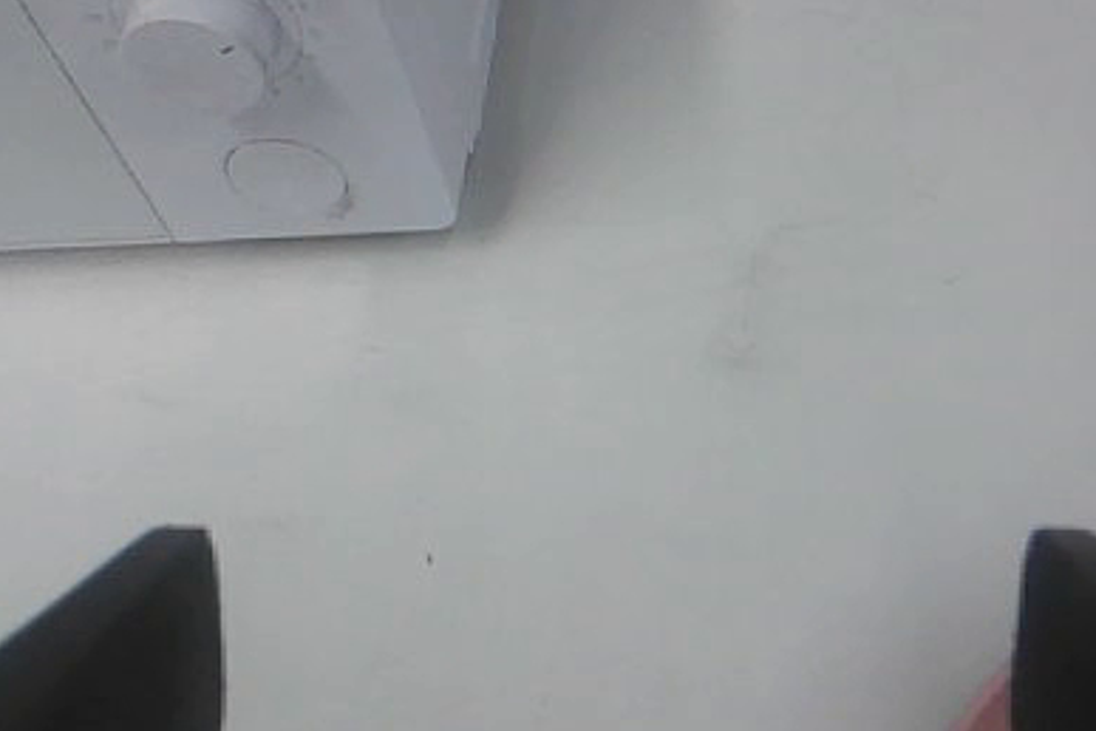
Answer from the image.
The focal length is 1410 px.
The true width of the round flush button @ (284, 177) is 35 mm.
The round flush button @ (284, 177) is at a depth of 416 mm.
